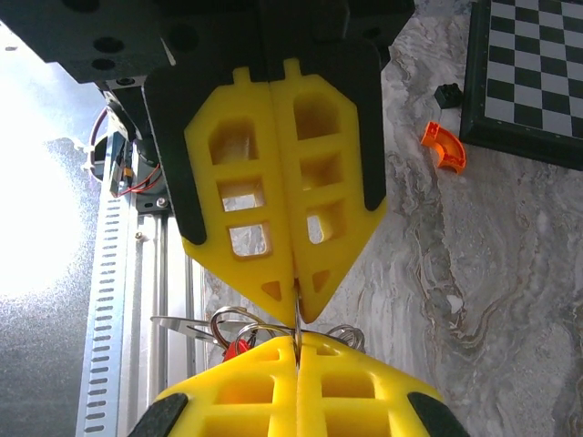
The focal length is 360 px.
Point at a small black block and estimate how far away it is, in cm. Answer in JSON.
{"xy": [448, 95], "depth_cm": 54.9}
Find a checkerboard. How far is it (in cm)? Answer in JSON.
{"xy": [525, 45], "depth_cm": 57.1}
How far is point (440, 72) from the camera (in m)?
0.596
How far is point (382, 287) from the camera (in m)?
0.425
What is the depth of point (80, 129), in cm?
51.7
